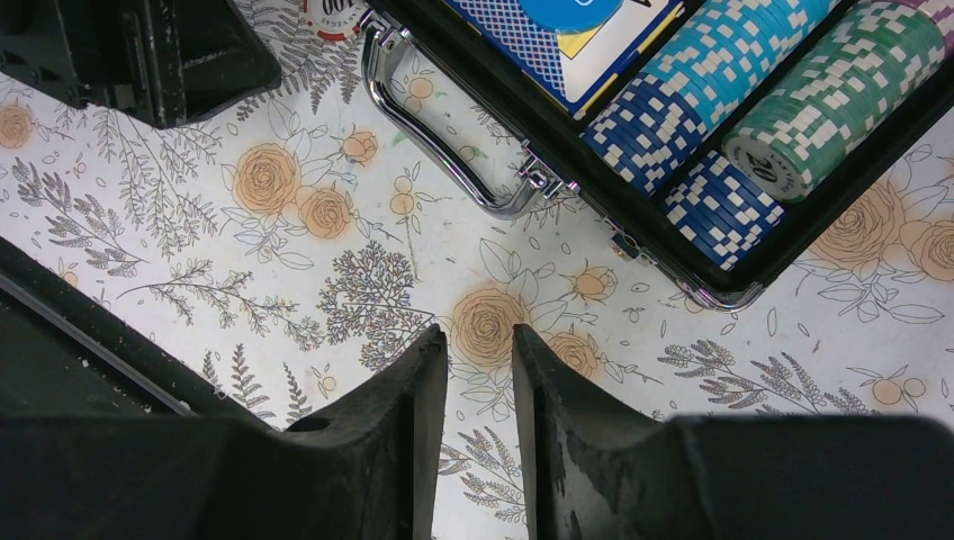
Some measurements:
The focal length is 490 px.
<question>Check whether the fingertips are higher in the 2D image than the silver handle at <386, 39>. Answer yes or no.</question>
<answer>No</answer>
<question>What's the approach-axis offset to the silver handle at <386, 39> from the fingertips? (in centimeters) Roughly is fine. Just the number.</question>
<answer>14</answer>
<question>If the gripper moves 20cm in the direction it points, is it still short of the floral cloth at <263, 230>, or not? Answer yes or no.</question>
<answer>No</answer>
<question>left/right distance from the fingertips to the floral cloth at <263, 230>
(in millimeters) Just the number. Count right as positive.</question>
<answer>-119</answer>
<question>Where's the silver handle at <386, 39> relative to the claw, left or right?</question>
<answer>left</answer>
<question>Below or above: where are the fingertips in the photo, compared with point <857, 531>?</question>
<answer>Above</answer>
